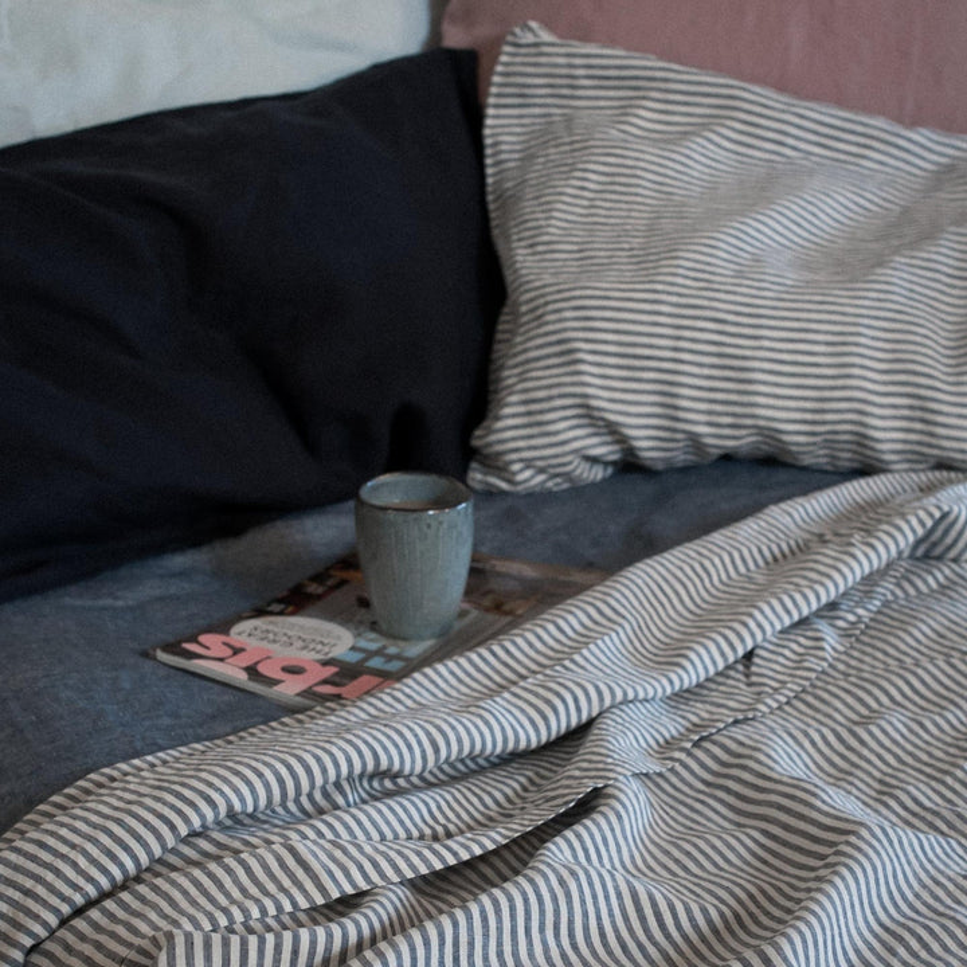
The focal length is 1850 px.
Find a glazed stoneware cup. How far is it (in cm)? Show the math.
Pixel: (414, 551)
Edges: (412, 473), (415, 638)
Size in the image = sqrt((415 - 412)^2 + (638 - 473)^2) = 165 px
Real size: about 10.9 cm
Distance = focal length * real size / size in the image = 1850 * 10.9 / 165 = 122.2 cm
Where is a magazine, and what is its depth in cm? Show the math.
Pixel: (348, 638)
Edges: (159, 658), (606, 574)
Size in the image = sqrt((606 - 159)^2 + (658 - 574)^2) = 455 px
Real size: about 30.5 cm
Distance = focal length * real size / size in the image = 1850 * 30.5 / 455 = 124.0 cm
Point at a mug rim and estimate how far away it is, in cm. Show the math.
Pixel: (415, 474)
Edges: (356, 492), (472, 493)
Size in the image = sqrt((472 - 356)^2 + (493 - 492)^2) = 116 px
Real size: about 7.7 cm
Distance = focal length * real size / size in the image = 1850 * 7.7 / 116 = 122.8 cm
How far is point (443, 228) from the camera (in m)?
1.543
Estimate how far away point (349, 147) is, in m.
1.482
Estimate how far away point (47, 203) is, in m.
1.297
